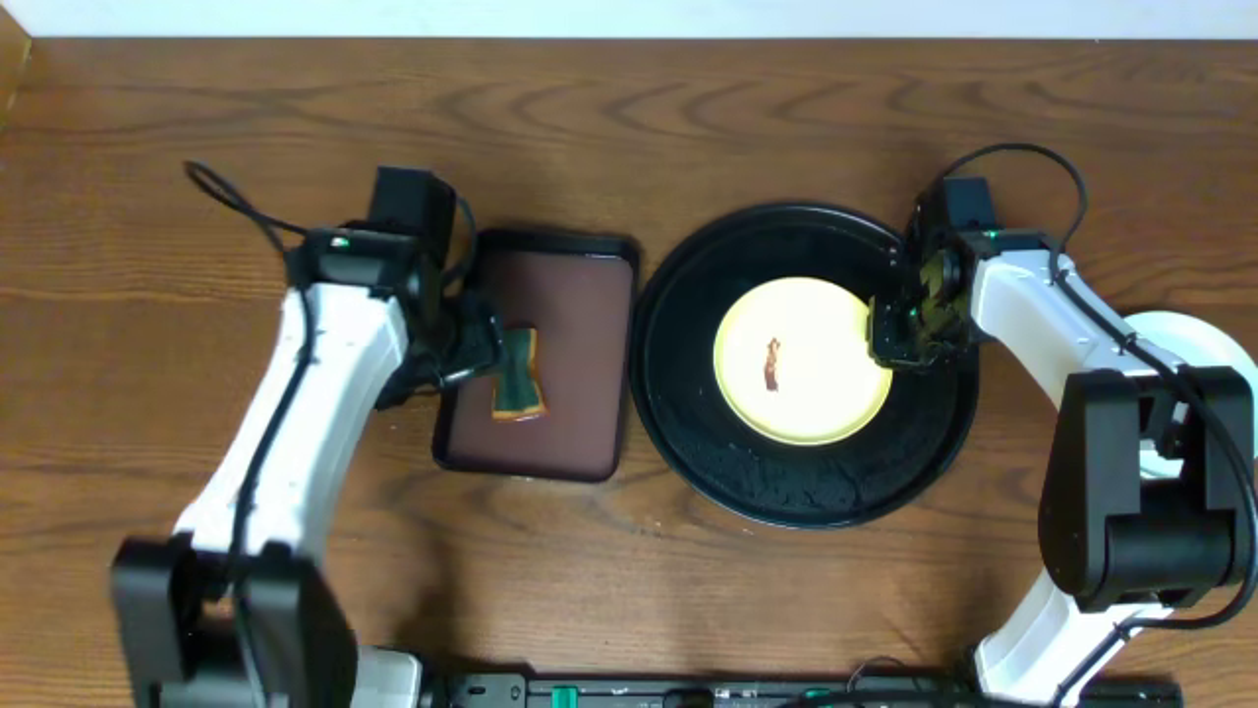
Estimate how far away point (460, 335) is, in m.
0.733
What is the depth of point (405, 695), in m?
0.660
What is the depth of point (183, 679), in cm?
42.9
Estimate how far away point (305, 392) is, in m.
0.485
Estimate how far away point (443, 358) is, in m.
0.705
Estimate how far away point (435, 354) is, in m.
0.688
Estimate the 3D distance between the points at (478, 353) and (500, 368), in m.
0.026
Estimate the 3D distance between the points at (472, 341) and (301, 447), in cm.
27.7
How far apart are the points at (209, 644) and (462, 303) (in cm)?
35.3
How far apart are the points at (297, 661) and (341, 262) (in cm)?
24.0
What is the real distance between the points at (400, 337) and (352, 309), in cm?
3.8
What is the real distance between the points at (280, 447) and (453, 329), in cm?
25.8
